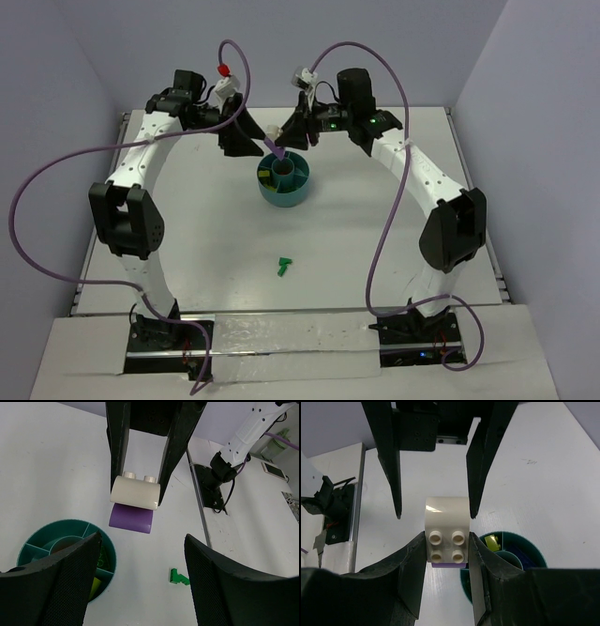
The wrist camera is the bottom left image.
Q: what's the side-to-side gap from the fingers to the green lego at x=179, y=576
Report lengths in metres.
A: Estimate: 0.077 metres right.
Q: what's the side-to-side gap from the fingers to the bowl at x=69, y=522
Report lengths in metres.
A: Estimate: 0.139 metres left.
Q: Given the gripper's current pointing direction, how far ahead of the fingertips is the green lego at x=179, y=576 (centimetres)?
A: Estimated 8.4 centimetres.
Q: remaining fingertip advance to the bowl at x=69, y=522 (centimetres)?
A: Still 11.7 centimetres.
